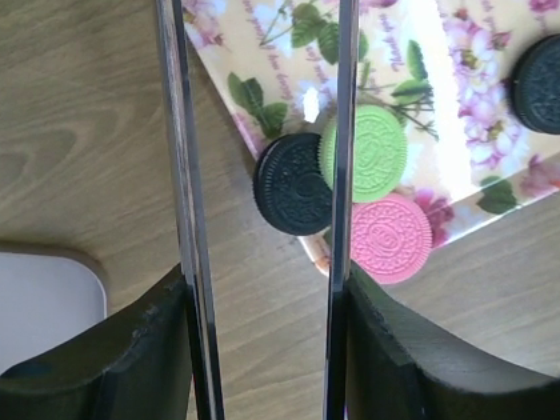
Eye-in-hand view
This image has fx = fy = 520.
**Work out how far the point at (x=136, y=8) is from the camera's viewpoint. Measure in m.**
About 0.224 metres.

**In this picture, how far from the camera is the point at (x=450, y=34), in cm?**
Approximately 23.5 centimetres.

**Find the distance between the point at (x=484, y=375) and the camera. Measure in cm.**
7.1 centimetres or so.

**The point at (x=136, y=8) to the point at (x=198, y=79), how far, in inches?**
Estimated: 1.5 inches.

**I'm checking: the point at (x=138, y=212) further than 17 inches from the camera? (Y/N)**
N

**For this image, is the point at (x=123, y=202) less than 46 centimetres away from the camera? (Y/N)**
Y

